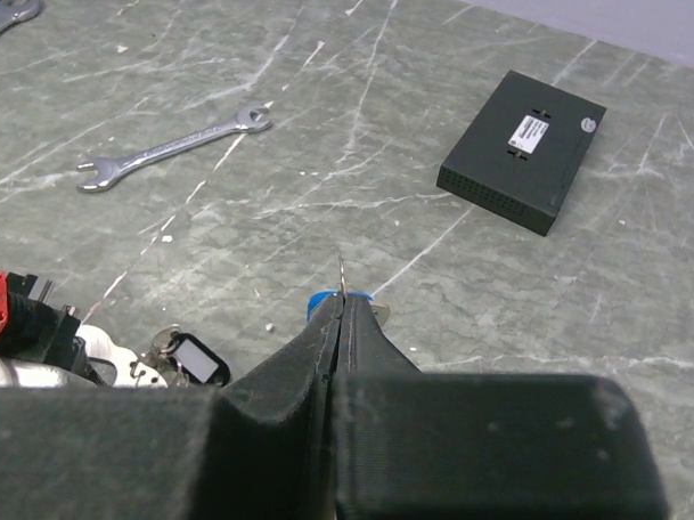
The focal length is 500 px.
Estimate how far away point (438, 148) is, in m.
0.45
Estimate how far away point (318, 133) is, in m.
0.45
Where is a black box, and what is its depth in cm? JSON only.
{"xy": [513, 161], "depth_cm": 41.3}
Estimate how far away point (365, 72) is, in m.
0.51
